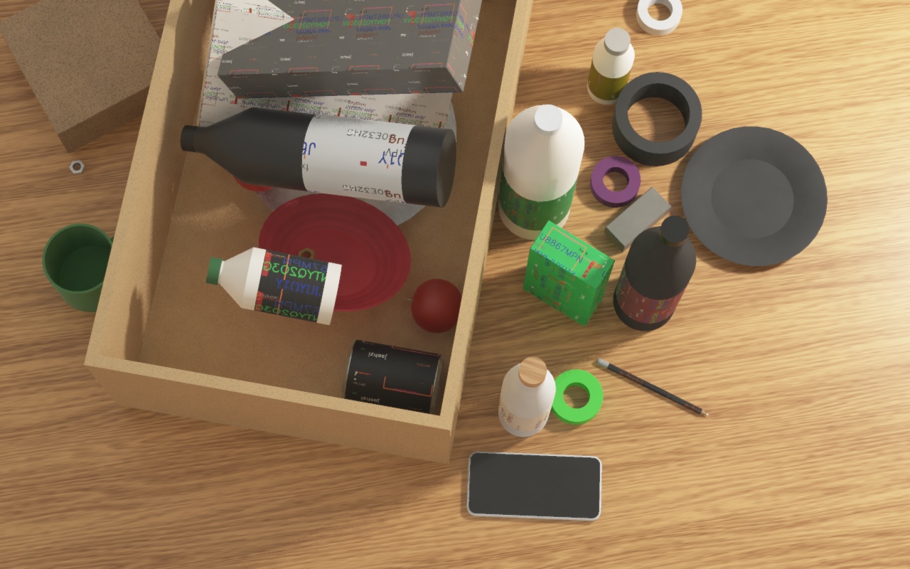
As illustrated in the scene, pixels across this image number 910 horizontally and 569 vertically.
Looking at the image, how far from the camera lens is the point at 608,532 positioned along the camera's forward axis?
7.133 feet

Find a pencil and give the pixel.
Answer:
(650,386)

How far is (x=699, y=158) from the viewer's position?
7.478ft

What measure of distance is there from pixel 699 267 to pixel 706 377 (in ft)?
0.449

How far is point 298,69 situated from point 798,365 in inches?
27.43

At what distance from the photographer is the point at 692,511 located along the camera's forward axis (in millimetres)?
2182

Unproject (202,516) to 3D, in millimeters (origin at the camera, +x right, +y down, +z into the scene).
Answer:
(-296, 272, 2175)

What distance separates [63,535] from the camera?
2.168 m

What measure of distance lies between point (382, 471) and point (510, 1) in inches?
24.07

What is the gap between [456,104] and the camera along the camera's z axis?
90.84 inches

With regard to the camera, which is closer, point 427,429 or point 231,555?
point 427,429

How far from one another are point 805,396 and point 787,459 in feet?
0.264

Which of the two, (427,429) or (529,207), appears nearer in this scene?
(427,429)

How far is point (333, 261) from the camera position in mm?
2203

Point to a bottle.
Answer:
[279, 284]

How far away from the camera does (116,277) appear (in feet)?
6.632

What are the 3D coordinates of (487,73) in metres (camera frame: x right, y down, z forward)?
(0.040, -0.263, 2.318)

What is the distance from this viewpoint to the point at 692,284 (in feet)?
7.392
